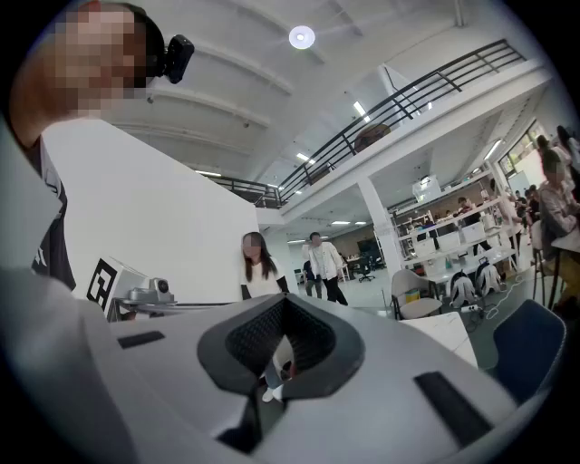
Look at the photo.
point (204, 160) vs point (332, 180) depth delta: 7.2 feet
point (374, 159) vs point (221, 259) depth delta: 2.9 feet
point (355, 116) vs point (324, 185) depth delta: 3.8 feet
